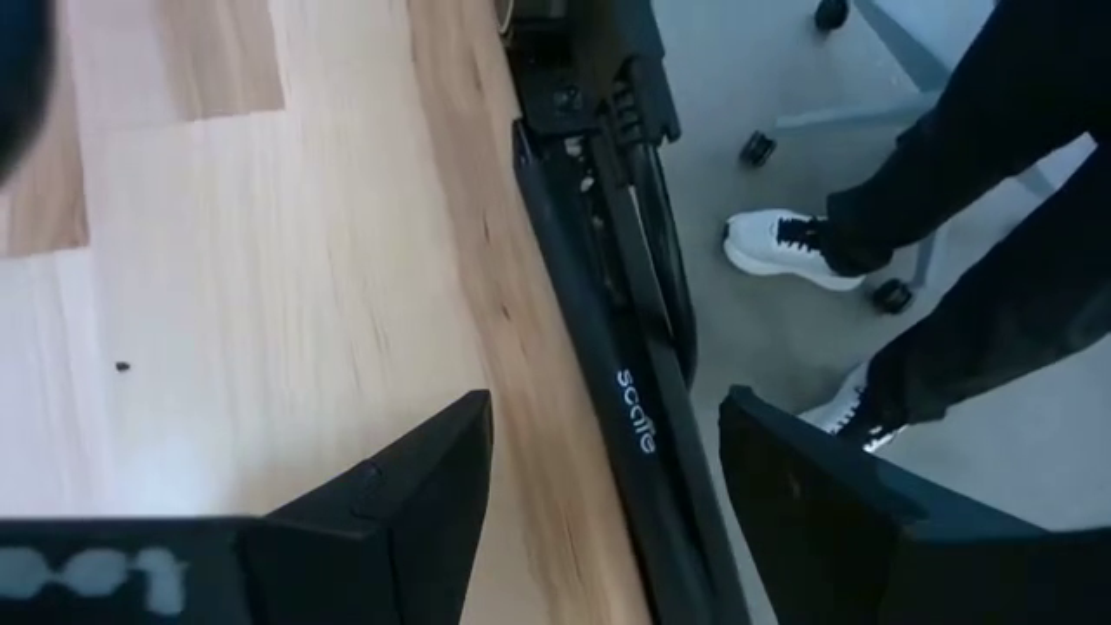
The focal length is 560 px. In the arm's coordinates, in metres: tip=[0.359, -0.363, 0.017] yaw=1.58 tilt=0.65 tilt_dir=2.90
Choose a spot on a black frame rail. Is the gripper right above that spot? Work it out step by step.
Black frame rail: at (627, 408)
Where the gripper would land: (594, 422)
Error right in the image: about 0.007 m
Error up in the image: about 0.003 m
Image right, in the arm's axes = (cos(yaw), sin(yaw)) = (cos(1.58), sin(1.58)) = (-0.009, 1.000)
Image up, in the arm's axes = (-sin(yaw), cos(yaw)) = (-1.000, -0.009)
Move = error right * image right + error up * image up = 0.007 * (-0.009, 1.000) + 0.003 * (-1.000, -0.009) = (-0.003, 0.007) m
Target = tip + move = (0.359, -0.363) + (-0.003, 0.007) = (0.356, -0.356) m
Length of the move = sqrt((-0.003)^2 + 0.007^2) = 0.008 m
Lined up (within 0.02 m)? 0.008 < 0.02, so yes
